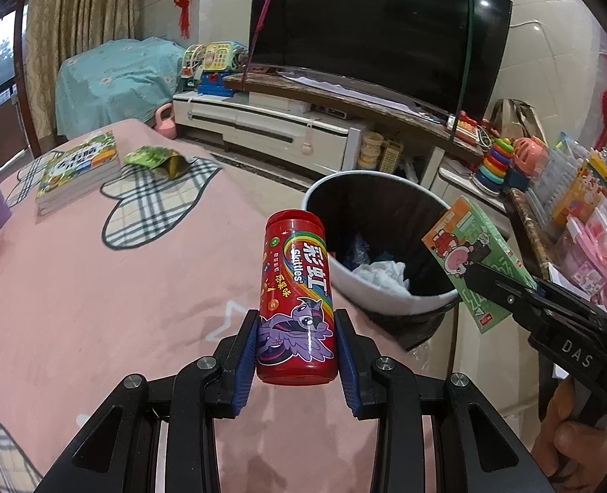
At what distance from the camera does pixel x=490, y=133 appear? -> In camera coordinates, pixel x=490, y=133 has a depth of 80.7 cm.
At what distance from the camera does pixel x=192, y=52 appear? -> In camera coordinates, pixel x=192, y=52 has a depth of 111.8 cm.
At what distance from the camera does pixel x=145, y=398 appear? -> In camera coordinates, pixel x=145, y=398 has a depth of 5.8 cm.
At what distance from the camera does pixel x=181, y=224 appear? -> In camera coordinates, pixel x=181, y=224 has a depth of 25.0 cm.
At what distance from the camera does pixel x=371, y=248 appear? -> In camera coordinates, pixel x=371, y=248 has a depth of 37.8 cm.
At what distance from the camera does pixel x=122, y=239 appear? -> In camera coordinates, pixel x=122, y=239 has a depth of 22.5 cm.
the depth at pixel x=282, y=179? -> The camera sees pixel x=282, y=179 at a depth of 120.2 cm.
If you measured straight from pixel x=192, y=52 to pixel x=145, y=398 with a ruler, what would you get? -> The estimated distance from pixel x=145, y=398 to pixel x=192, y=52 is 175.4 cm.
